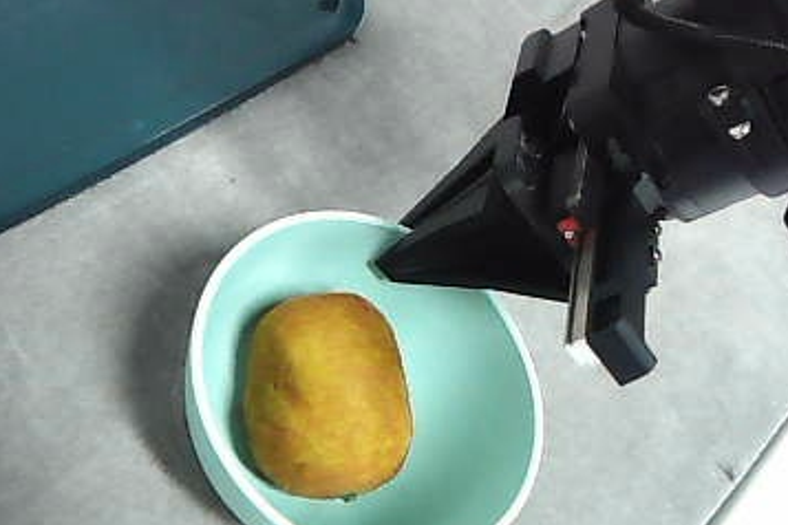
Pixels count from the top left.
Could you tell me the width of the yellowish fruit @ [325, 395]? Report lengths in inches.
2.2 in
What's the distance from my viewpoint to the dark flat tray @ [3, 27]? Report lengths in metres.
0.364 m
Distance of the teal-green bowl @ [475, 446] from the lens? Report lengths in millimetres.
345 mm
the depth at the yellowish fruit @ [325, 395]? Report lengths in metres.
0.312 m
